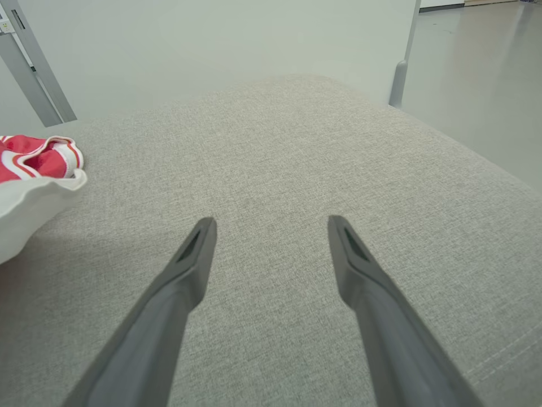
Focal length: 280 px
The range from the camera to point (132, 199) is 9.2 in.
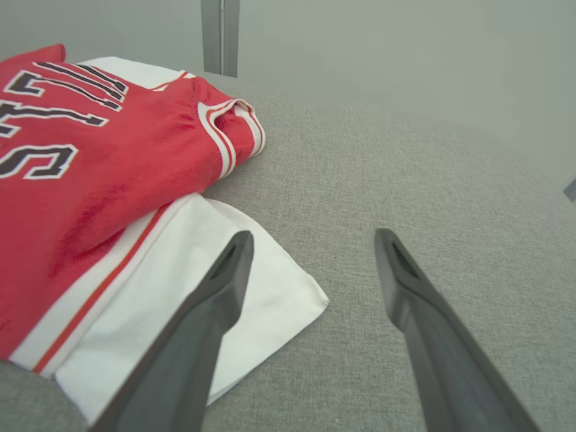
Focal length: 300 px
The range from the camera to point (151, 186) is 6.1 in.
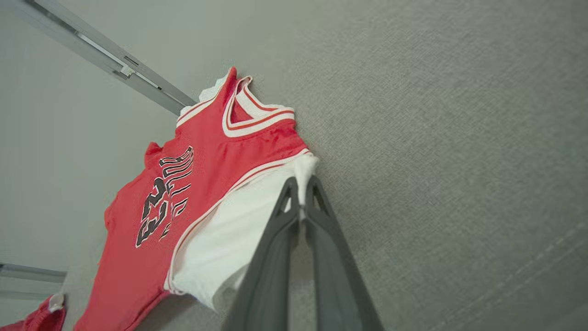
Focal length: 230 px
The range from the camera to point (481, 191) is 5.2 in.
